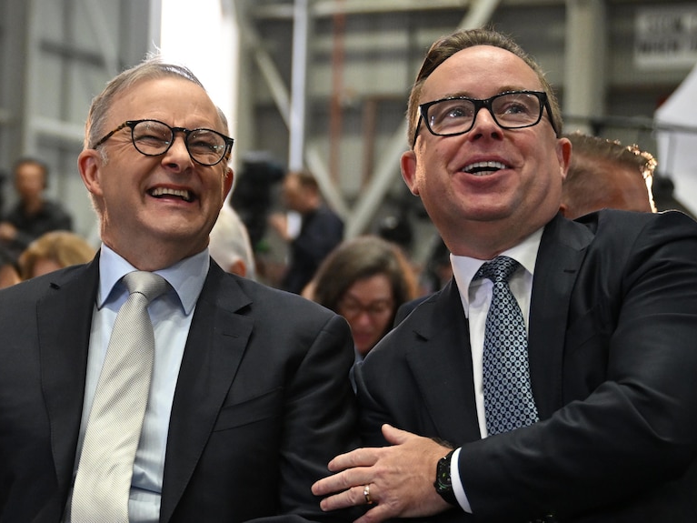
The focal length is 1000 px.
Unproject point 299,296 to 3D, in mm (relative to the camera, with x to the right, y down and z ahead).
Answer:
(-93, 67, 1893)

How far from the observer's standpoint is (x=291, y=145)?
1111 centimetres

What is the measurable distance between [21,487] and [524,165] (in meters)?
1.04

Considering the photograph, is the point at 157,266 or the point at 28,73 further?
the point at 28,73

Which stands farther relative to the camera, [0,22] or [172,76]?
[0,22]

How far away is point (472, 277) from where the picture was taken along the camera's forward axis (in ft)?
5.95

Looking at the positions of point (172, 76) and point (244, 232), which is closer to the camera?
point (172, 76)

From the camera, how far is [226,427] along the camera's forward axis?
5.64ft

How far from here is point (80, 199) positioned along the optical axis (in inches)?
388

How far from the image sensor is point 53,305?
1.85 m

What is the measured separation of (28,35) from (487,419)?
8330 mm

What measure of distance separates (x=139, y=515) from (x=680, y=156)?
513 cm

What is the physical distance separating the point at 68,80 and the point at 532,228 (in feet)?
28.2

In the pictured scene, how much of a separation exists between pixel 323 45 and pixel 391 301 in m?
8.02

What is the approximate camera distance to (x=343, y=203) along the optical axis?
1086 cm

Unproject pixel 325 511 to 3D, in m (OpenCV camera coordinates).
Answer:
(-0.04, 0.42, 1.69)

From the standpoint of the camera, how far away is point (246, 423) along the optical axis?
1.73 m

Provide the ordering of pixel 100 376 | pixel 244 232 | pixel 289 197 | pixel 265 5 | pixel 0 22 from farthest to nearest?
pixel 265 5 > pixel 0 22 > pixel 289 197 > pixel 244 232 > pixel 100 376

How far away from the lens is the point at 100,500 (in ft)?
5.38

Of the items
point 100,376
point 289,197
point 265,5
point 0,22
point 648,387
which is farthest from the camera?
point 265,5

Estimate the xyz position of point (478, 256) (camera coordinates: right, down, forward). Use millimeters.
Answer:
(238, -8, 1830)

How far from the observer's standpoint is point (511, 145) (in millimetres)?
1793

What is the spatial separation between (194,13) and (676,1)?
4716 millimetres
